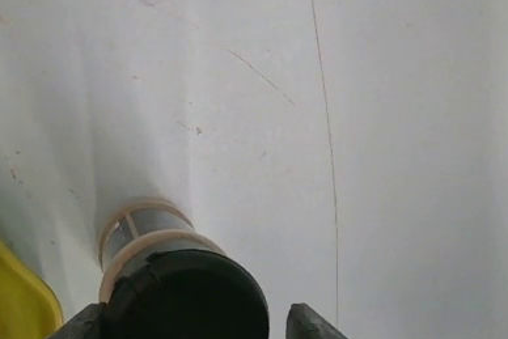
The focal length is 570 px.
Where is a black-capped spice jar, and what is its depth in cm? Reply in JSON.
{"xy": [183, 327], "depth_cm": 13.3}
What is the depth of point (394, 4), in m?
0.23
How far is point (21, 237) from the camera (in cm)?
22.5
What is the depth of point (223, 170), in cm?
23.2
